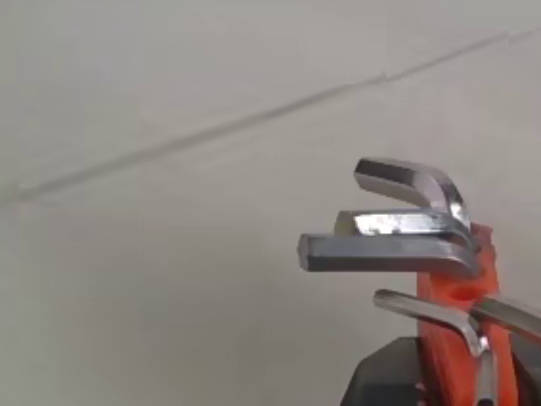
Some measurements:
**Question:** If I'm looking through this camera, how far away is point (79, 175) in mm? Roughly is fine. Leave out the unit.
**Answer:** 228

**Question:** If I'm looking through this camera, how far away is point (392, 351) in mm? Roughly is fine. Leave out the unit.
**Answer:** 87

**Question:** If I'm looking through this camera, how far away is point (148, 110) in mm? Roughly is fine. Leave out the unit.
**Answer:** 265

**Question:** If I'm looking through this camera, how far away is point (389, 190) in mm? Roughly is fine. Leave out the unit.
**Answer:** 111

